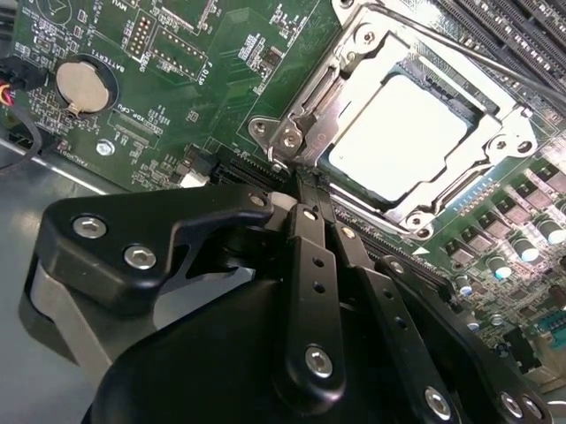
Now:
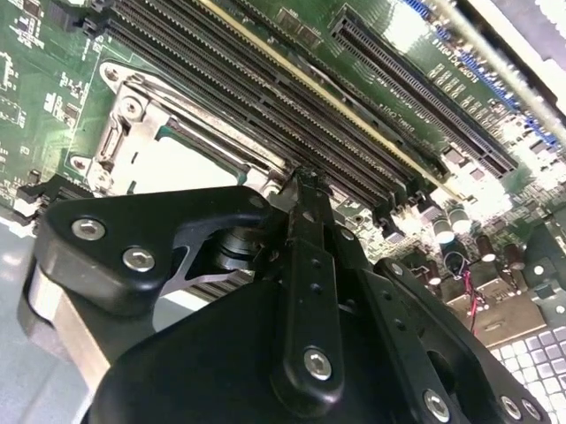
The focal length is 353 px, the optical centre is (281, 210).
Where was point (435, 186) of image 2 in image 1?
out of view
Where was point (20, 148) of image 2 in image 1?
[188, 114]
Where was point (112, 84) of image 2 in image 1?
[342, 12]
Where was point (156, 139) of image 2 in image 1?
[383, 81]
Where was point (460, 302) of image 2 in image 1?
out of view
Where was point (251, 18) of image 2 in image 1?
out of view
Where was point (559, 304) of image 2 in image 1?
out of view
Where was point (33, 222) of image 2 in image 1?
hidden
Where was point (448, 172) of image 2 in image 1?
out of view
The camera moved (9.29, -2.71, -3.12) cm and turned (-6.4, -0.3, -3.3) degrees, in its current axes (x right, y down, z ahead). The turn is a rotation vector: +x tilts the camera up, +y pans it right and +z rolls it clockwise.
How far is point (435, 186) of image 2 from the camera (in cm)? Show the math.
In image 1: out of view, so can't triangulate
Depth: about 14.3 cm
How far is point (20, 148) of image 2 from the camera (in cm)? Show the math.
In image 1: (188, 114)
Lens distortion: small
Corrected for the turn = (188, 114) rotated by (6.4, 0.3, 3.3) degrees = (193, 65)
Shift in x = 193 - 20 = 173 px
Pixels from centre = 193 - 281 = -88 px
Depth = (focal length * move right - pixels from centre * move ahead) / shift = (353 * 9.29 - (-88) * (-3.12)) / 173 = (3279.37 - 274.56) / 173 = 3004.81 / 173 = 17.4 cm
